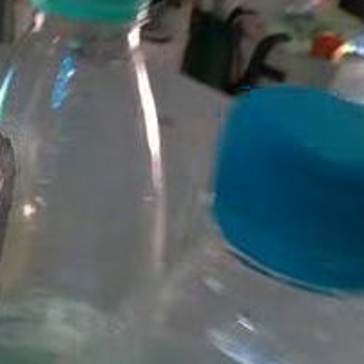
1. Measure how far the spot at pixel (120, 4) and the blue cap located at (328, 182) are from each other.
It comes to 11.2 centimetres.
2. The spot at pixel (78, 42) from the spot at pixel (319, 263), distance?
Around 11.8 centimetres, point to point.
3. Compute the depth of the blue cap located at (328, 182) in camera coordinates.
It's about 8.6 centimetres away.
